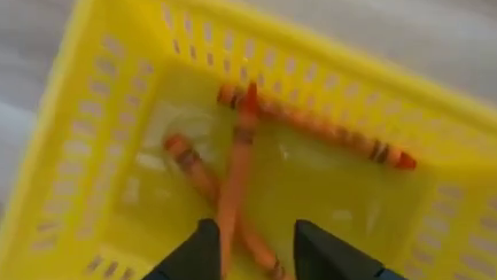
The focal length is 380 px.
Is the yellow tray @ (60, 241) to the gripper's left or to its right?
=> left
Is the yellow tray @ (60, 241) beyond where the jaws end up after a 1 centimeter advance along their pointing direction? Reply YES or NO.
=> YES
